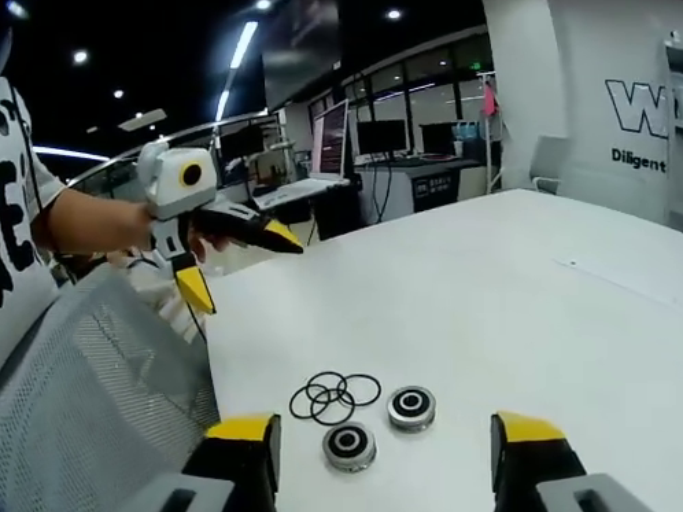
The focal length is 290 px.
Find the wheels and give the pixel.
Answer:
(410, 406)

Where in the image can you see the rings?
[331, 394]

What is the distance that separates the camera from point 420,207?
85.43 inches

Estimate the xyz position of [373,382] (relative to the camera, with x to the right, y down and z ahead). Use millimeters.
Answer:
(31, 128, 274)

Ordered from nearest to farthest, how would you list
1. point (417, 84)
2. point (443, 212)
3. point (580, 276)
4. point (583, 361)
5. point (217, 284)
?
point (583, 361) → point (580, 276) → point (217, 284) → point (443, 212) → point (417, 84)

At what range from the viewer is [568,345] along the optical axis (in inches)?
9.71

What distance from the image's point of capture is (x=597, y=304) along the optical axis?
29.3 centimetres

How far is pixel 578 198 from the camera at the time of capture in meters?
0.96

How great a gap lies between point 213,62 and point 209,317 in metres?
3.85

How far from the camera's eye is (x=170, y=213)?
0.27m

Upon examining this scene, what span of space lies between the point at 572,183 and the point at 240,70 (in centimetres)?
406.0

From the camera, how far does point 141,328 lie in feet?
0.91

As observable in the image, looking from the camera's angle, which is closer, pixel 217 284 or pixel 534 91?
pixel 217 284

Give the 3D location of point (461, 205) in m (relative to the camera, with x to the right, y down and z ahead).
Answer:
(0.375, -0.167, 0.857)

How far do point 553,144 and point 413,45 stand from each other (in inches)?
94.20

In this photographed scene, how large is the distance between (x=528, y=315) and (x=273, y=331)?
34.8 centimetres

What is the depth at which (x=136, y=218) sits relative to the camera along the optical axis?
27.5cm

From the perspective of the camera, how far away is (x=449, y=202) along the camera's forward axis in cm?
225.4

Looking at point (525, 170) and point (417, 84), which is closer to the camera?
point (525, 170)
